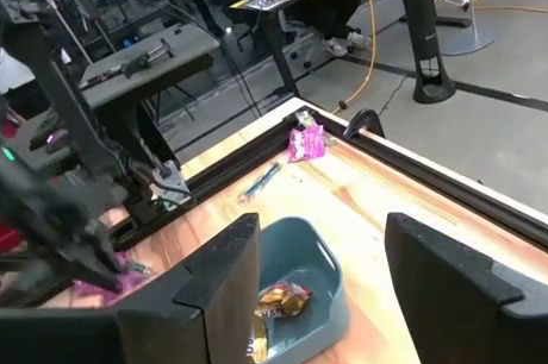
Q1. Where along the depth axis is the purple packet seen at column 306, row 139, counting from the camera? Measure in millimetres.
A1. 735 millimetres

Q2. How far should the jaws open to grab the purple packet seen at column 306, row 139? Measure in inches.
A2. 2.7 inches

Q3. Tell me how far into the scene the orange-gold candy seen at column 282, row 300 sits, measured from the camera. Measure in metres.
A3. 0.449 metres

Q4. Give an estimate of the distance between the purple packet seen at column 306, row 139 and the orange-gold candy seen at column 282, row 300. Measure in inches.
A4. 13.9 inches

